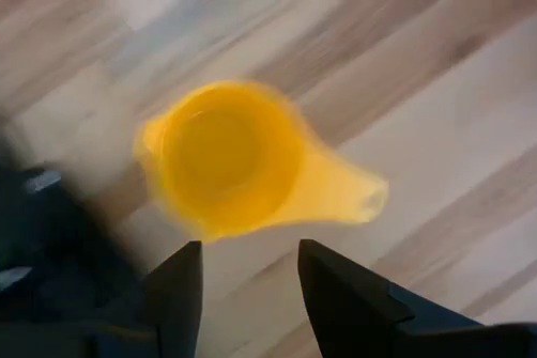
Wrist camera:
### Check the distance from my fingertips to the yellow plastic cup @ (244,174). Give it in mm.
That's about 121 millimetres.

